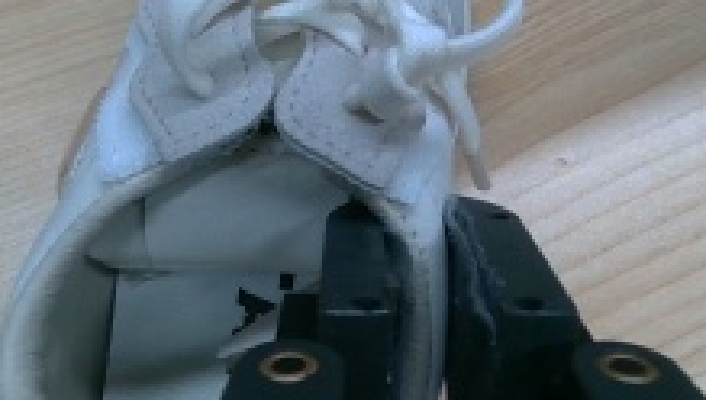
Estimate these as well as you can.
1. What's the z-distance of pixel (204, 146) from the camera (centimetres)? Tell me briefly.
The estimated depth of pixel (204, 146) from the camera is 9.0 cm.
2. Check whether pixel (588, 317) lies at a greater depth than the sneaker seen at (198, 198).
Yes
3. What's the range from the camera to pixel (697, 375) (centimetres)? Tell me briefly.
The camera is separated from pixel (697, 375) by 14.7 cm.
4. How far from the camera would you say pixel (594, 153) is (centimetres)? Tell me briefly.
Pixel (594, 153) sits 16.6 cm from the camera.
